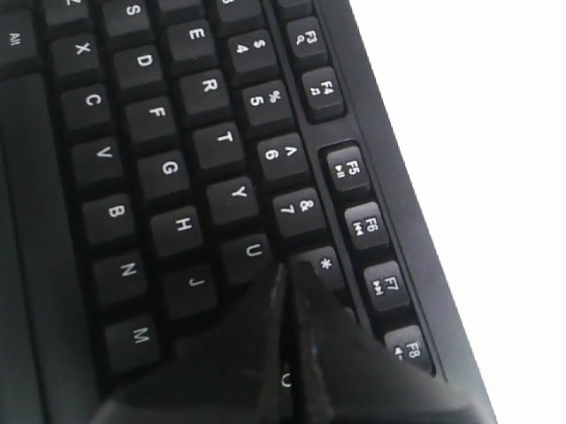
Looking through the camera, the spot at <266, 352> is about 3 inches away.
The spot at <205, 226> appears at a camera distance of 5 inches.
The depth of the spot at <306, 170> is 6 inches.
Along the camera's viewing axis, the spot at <280, 146> is 6 inches out.
The spot at <437, 136> lies at roughly 7 inches from the camera.
The depth of the spot at <66, 23> is 6 inches.
The camera sees the spot at <100, 234> at a depth of 5 inches.
